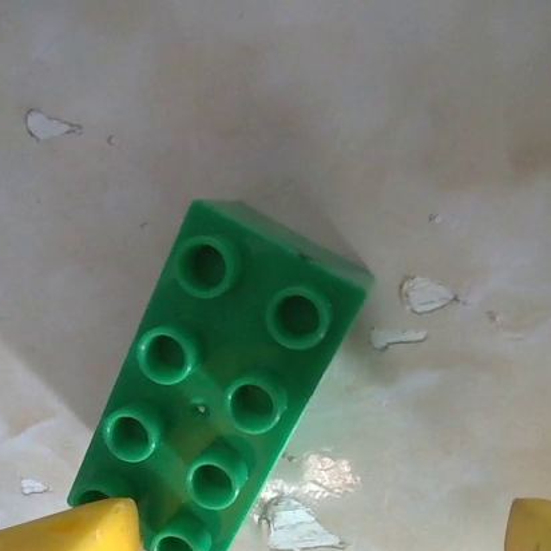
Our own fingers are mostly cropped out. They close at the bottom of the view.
[request] Up or down in the image to point at the green eight-stud plastic brick @ (x=229, y=395)?
[reply] Should be up.
[request] Please say if the green eight-stud plastic brick @ (x=229, y=395) is on the left or right of the tool.
[reply] Left, no doubt.
